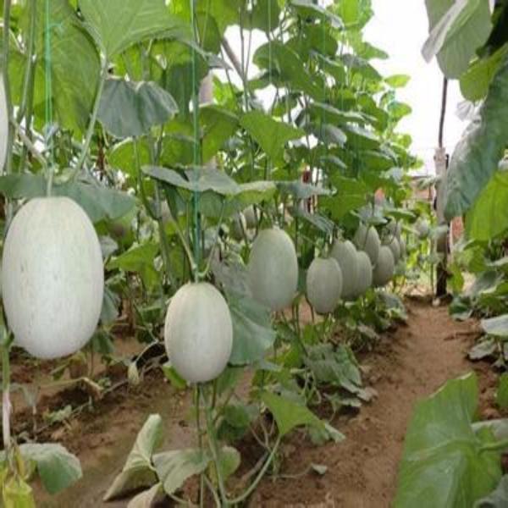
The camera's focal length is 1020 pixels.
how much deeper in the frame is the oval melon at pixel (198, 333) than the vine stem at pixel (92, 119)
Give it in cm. Around 26 centimetres deeper.
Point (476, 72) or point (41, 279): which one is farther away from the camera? Point (476, 72) is more distant.
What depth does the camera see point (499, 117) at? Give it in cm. I'd estimate 136 centimetres.
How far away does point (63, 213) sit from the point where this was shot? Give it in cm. 128 centimetres or so.
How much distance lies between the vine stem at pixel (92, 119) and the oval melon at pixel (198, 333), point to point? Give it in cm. It's about 42 centimetres.
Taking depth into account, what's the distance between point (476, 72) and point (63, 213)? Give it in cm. It comes to 75 centimetres.
